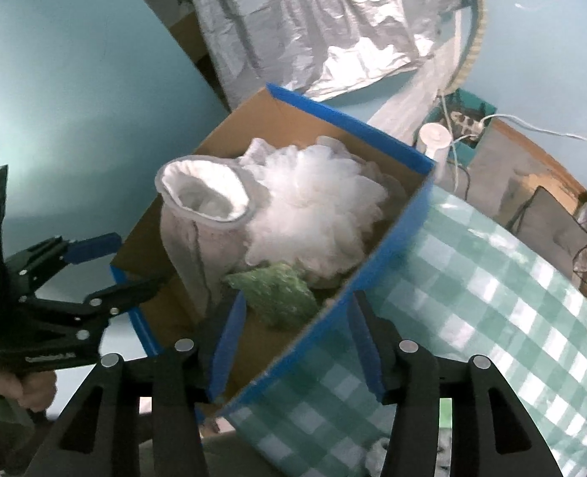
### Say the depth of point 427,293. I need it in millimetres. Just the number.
247

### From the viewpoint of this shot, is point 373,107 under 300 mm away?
nope

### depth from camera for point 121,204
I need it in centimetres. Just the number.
34.1

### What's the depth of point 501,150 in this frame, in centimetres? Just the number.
88.8

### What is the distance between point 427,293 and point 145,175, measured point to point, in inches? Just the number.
16.2

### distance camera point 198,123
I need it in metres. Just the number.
0.350

